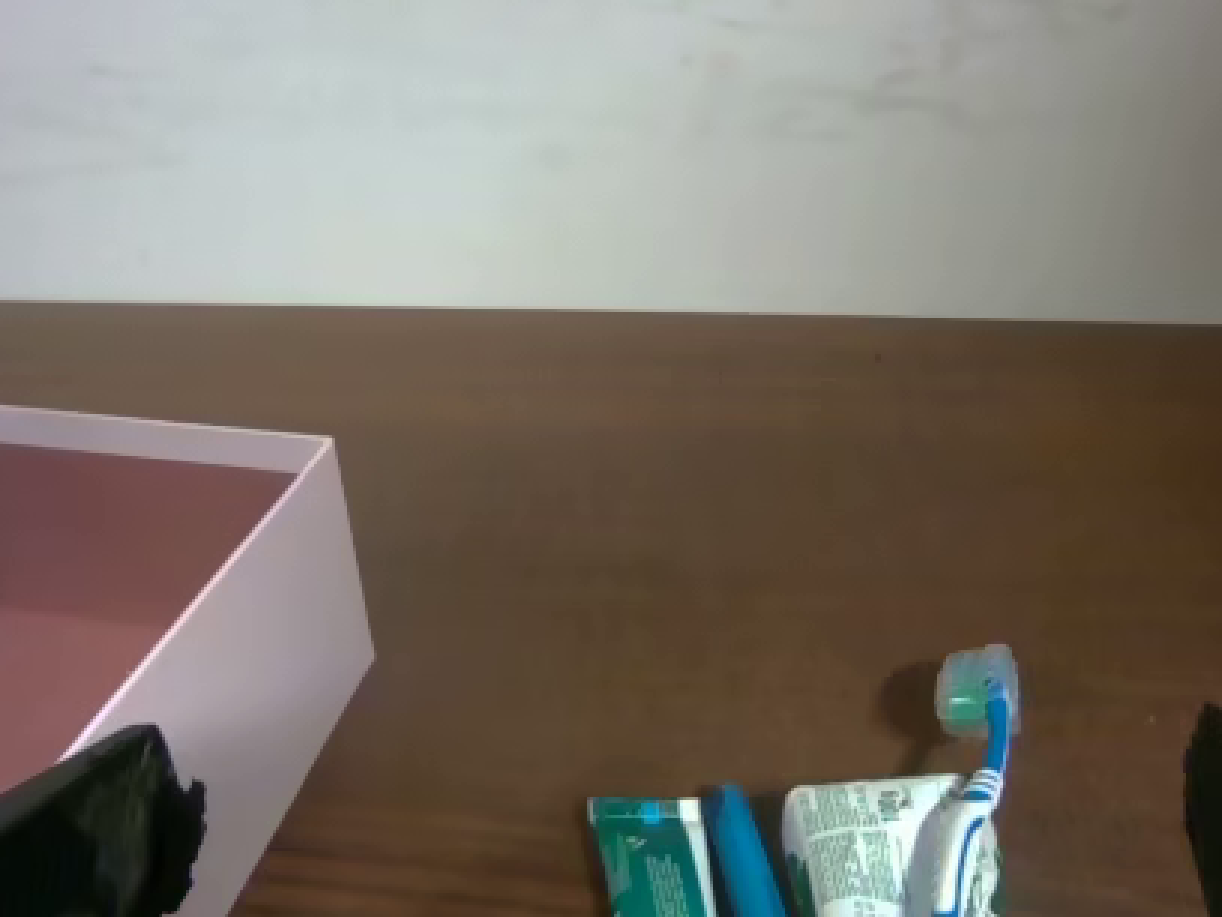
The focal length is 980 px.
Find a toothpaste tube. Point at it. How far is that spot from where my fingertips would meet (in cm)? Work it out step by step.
Where the fingertips would meet: at (642, 779), depth ≈ 9.5 cm
Toothpaste tube: at (648, 831), depth ≈ 27.6 cm
Ahead = object depth − fingertip depth = 27.6 − 9.5 = 18.1 cm
Right of the fingertips ≈ 0.1 cm
Down from the fingertips ≈ 8.1 cm
Total distance = √(ahead² + right² + down²) = √(18.1² + 0.1² + 8.1²) = 19.8 cm
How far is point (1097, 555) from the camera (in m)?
0.406
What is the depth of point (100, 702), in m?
0.330
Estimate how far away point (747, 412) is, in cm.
51.4
